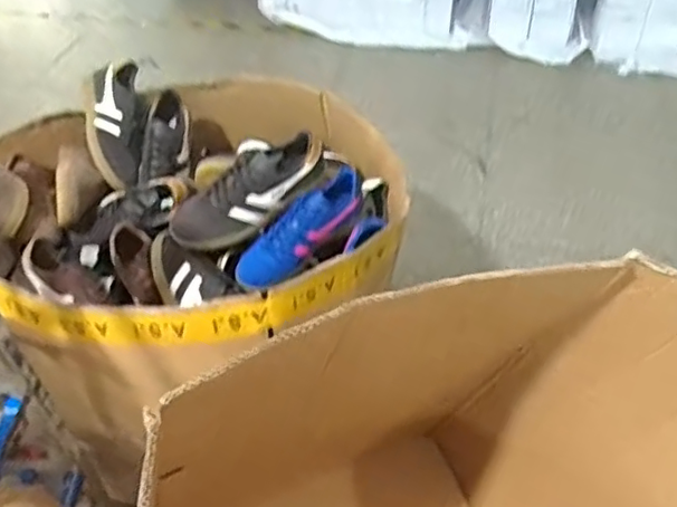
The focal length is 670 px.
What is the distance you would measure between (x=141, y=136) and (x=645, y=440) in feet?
3.397

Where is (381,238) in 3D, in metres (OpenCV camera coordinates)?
(0.071, -0.025, 1.107)

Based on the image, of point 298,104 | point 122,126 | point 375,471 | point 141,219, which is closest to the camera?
point 375,471

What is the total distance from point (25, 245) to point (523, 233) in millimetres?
1427

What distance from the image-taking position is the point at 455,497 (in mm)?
1097

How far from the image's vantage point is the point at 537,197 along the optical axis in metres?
2.185

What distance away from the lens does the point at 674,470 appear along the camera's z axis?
32.83 inches

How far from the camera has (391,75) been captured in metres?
2.803

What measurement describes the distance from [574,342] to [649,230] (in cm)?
141.0

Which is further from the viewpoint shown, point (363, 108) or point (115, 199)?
point (363, 108)

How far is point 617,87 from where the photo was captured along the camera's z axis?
2.656m

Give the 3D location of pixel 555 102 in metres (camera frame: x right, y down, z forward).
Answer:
(0.853, -0.594, 2.622)

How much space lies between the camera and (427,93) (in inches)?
106.77

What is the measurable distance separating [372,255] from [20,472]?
693 millimetres

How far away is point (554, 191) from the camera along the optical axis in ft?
7.235

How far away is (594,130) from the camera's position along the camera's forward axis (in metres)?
2.453

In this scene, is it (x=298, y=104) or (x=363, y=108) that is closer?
(x=298, y=104)

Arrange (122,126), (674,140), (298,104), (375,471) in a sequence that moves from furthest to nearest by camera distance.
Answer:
(674,140), (298,104), (122,126), (375,471)

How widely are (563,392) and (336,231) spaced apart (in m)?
0.473

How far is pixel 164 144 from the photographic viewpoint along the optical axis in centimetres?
133.3

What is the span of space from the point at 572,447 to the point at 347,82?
2.010 metres

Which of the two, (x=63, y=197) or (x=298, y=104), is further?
(x=298, y=104)

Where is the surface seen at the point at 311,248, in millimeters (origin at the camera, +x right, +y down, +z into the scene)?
(-48, -9, 1176)
